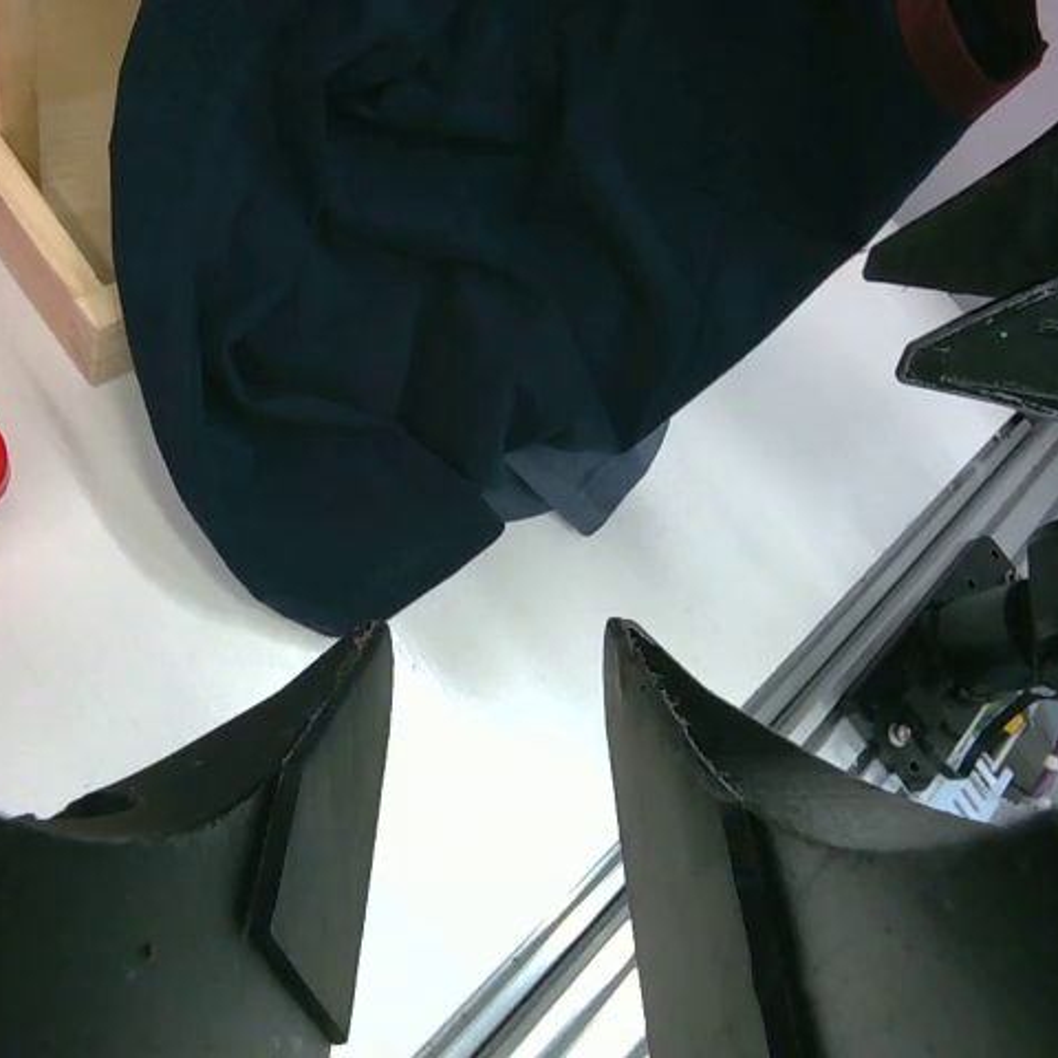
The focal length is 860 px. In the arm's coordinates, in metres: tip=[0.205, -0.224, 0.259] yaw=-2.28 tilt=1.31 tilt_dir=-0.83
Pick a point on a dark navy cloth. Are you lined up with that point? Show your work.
Dark navy cloth: pixel (437, 236)
Going straight down, the gripper lands at: (258, 792)
Error right in the image ≈ 0.036 m
Error up in the image ≈ 0.223 m
Image right, in the arm's axes = (cos(yaw), sin(yaw)) = (cos(-2.28), sin(-2.28)) = (-0.651, -0.759)
Image up, in the arm's axes = (-sin(yaw), cos(yaw)) = (0.759, -0.651)
Move = error right × image right + error up × image up = 0.036 × (-0.651, -0.759) + 0.223 × (0.759, -0.651) = (0.146, -0.172) m
New position = tip + move = (0.205, -0.224) + (0.146, -0.172) = (0.351, -0.396) m
Length of the move = √(0.146² + (-0.172)²) = 0.226 m
Lined up (within 0.02 m)? 0.226 ≥ 0.02, so no
